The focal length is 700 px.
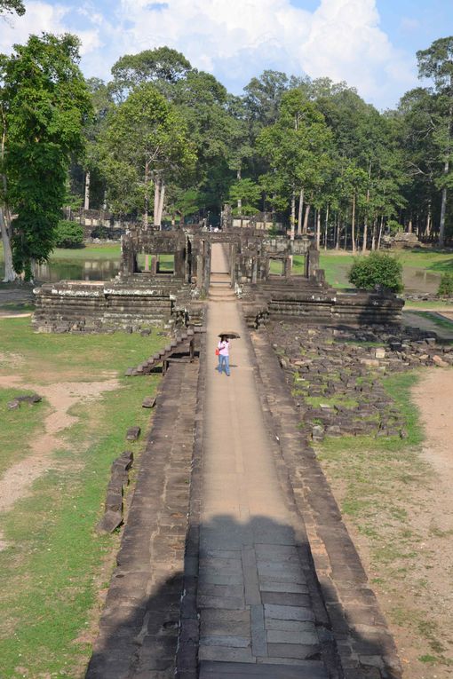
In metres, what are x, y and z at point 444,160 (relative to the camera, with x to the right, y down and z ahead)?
(21.00, -17.28, 67.38)

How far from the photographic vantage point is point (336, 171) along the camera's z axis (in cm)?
6950

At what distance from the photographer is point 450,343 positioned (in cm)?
2906

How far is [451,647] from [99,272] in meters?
50.1

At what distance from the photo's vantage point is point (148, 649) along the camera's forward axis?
8.75m

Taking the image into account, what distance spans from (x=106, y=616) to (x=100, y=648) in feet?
2.40

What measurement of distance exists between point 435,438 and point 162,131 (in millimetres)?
42147

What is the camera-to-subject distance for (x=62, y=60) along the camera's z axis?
124 feet

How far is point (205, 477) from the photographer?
12.7m

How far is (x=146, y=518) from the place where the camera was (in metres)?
12.4

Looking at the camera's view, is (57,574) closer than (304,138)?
Yes

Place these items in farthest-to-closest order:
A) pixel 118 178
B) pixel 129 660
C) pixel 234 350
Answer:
pixel 118 178
pixel 234 350
pixel 129 660

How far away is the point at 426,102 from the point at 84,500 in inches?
2732

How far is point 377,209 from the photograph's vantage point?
70312mm

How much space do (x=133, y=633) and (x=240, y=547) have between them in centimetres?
194

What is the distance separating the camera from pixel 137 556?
36.0ft

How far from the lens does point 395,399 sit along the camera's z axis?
21.3 m

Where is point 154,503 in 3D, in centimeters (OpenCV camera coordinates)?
(-134, 305, 1298)

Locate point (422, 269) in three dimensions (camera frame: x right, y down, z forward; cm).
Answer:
(1799, -644, 6425)

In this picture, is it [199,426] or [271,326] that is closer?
[199,426]

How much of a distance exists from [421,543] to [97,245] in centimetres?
6465

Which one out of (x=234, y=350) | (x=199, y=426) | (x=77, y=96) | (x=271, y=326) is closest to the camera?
(x=199, y=426)

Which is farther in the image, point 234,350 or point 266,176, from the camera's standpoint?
point 266,176
